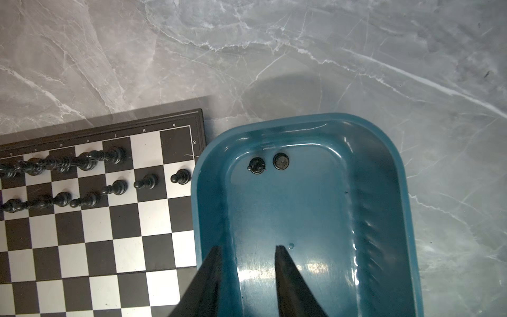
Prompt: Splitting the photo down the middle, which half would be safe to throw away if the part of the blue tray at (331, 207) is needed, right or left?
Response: left

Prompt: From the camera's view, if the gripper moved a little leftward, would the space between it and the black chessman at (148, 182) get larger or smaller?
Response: smaller

